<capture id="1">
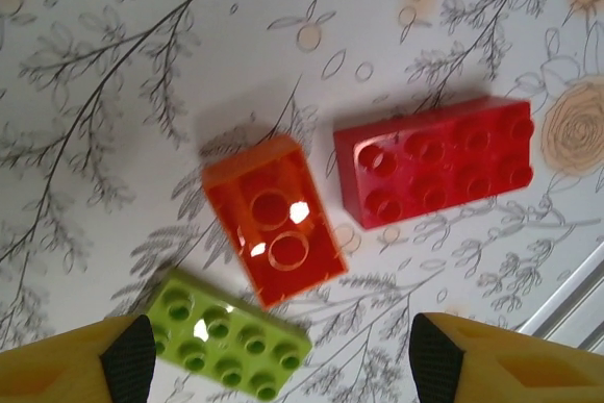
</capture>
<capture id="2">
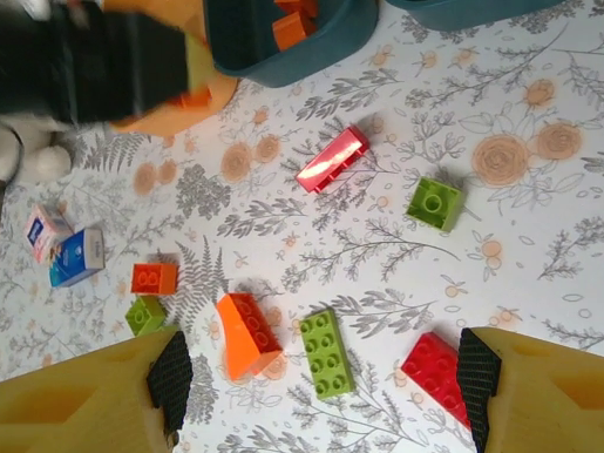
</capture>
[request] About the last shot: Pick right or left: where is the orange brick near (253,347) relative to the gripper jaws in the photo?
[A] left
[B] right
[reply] A
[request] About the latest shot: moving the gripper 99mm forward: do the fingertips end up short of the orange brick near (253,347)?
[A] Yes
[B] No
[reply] A
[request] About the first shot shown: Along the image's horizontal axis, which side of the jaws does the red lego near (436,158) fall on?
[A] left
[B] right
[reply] B
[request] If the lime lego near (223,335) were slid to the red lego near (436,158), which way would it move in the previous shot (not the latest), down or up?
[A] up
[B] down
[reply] A
